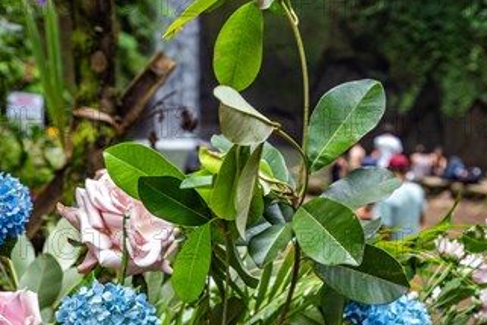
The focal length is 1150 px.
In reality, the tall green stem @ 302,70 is 6 millimetres wide.
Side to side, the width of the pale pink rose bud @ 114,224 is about 89 millimetres.
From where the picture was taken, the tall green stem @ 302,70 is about 987 millimetres away.
